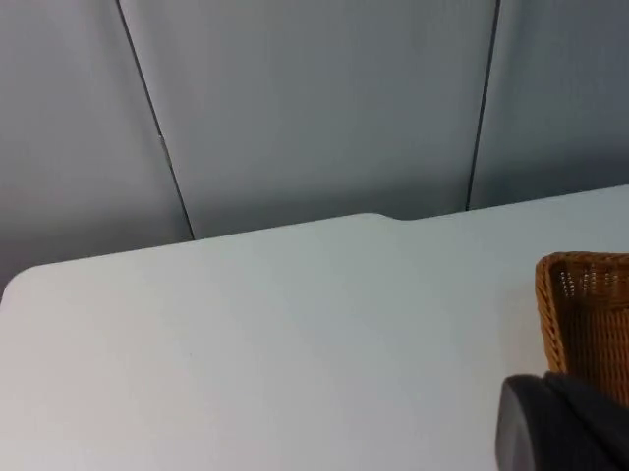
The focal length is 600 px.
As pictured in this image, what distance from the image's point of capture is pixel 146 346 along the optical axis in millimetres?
660

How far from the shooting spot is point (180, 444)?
579 mm

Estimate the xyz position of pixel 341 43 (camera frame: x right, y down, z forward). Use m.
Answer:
(0.026, -0.226, 0.674)

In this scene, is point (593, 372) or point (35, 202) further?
point (35, 202)

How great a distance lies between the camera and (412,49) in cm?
69.1

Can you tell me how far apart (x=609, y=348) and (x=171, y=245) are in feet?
1.702

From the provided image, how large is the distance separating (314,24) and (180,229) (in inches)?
13.15

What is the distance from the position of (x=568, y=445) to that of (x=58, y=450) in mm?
590

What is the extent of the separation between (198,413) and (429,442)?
8.94 inches

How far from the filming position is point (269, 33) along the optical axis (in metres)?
0.653

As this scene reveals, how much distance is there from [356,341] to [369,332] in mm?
19

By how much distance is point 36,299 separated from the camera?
0.721m

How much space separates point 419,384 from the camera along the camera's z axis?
613 millimetres

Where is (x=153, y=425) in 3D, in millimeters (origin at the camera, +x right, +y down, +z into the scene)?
(-161, 175, 593)

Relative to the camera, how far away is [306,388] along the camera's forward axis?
616 millimetres

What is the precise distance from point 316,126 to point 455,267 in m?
0.241

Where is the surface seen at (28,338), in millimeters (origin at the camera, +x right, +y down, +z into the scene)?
(-324, 103, 681)

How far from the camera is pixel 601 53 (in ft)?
2.383

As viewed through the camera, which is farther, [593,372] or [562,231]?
[562,231]

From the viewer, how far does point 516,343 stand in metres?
0.636
